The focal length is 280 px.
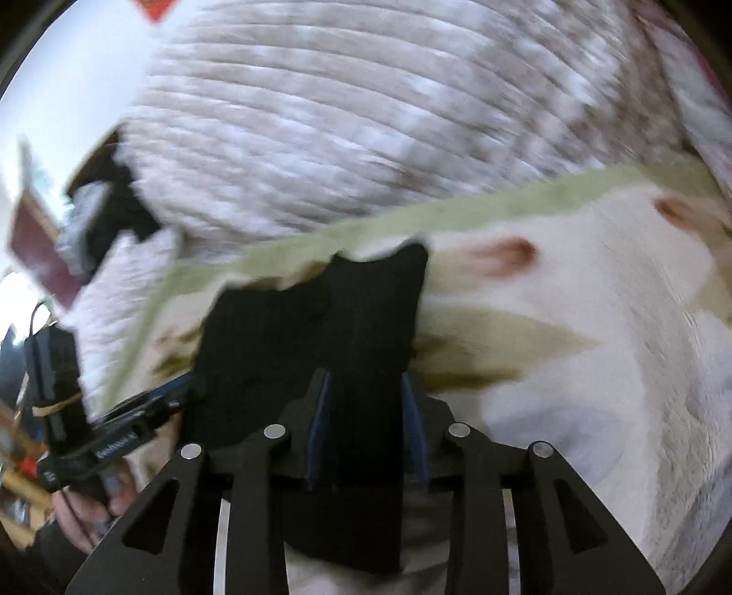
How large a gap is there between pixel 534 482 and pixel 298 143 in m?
0.399

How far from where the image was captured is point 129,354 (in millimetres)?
367

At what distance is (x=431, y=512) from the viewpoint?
11.3 cm

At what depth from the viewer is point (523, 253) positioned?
7.57 inches

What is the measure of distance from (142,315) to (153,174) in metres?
0.290

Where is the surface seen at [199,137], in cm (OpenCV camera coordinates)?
(-27.8, -28.7, 35.2)

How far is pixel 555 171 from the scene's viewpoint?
234mm

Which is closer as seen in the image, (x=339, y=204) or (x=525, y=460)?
(x=525, y=460)

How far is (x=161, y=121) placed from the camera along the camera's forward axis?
0.343 meters

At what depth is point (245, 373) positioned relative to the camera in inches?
8.37

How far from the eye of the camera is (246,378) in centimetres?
20.9

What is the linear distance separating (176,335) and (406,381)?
1.267 feet

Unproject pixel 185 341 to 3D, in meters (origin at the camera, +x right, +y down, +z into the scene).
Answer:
(-0.250, 0.047, 0.337)

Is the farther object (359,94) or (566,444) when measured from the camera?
(359,94)

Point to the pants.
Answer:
(347,330)

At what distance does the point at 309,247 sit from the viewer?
0.353 meters

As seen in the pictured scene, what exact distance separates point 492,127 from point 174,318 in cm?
55.1

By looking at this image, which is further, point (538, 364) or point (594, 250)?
point (594, 250)
